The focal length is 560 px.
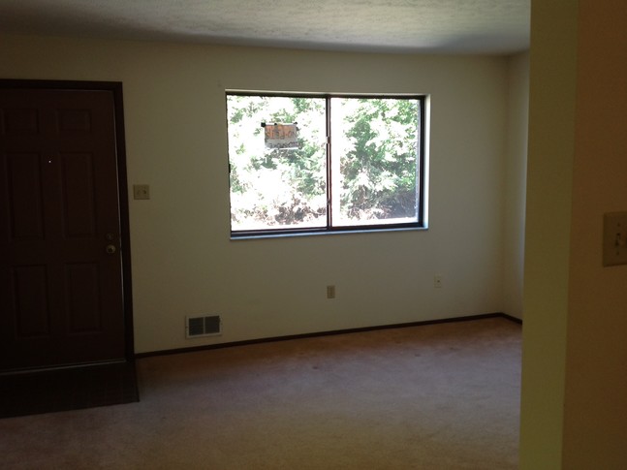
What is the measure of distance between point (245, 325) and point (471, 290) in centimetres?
210

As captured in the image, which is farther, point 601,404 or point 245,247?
point 245,247

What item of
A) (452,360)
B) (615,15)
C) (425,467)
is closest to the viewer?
(615,15)

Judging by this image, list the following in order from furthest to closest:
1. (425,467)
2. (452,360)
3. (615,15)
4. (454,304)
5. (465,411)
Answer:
(454,304) → (452,360) → (465,411) → (425,467) → (615,15)

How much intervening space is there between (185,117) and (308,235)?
4.36 ft

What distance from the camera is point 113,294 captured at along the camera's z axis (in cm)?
411

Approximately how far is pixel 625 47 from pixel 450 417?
2.45 m

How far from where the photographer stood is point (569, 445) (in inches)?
47.3

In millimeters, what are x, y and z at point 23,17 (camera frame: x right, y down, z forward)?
(-1737, -1301, 3343)

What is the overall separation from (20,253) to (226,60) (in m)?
2.03

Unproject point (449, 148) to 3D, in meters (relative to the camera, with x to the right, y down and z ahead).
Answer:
(1.19, -0.75, 4.87)

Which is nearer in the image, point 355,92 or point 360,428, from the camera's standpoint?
point 360,428

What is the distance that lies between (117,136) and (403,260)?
2.53 meters

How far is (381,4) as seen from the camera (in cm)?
316

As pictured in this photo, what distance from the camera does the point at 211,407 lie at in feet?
10.9

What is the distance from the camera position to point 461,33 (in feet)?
12.9

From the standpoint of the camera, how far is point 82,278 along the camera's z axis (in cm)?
404

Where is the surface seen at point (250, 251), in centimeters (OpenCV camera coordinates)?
(-50, 13, 441)

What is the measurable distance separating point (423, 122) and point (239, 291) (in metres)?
2.14

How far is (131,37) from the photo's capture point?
3888 mm

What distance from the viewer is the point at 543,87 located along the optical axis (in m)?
1.19

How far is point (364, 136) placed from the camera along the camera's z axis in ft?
15.5

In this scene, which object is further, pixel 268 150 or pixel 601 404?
pixel 268 150
